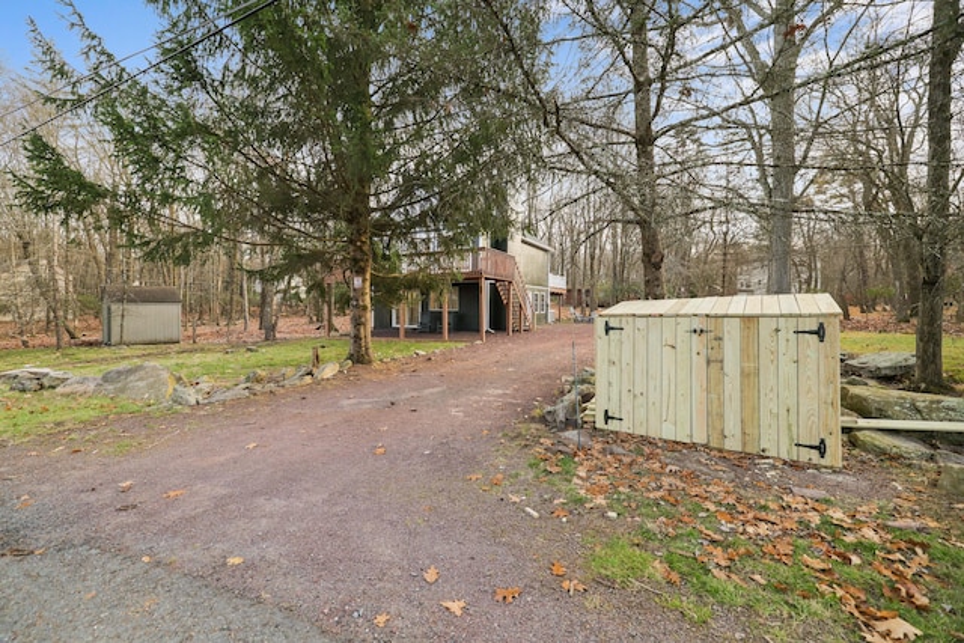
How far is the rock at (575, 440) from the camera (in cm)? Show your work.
Endpoints: (559, 438), (591, 438)
True size ≈ 37.7 cm
Size in pixels = 591 - 559 = 32 px
Focal length ≈ 430 px
Distance from the camera = focal length · true size / size in pixels = 430 · 37.7 / 32 = 506.6 cm
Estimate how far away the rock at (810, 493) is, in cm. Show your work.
Endpoints: (789, 490), (831, 497)
True size ≈ 35.4 cm
Size in pixels = √((831 - 789)² + (497 - 490)²) = 43 px
Distance from the camera = focal length · true size / size in pixels = 430 · 35.4 / 43 = 354.0 cm
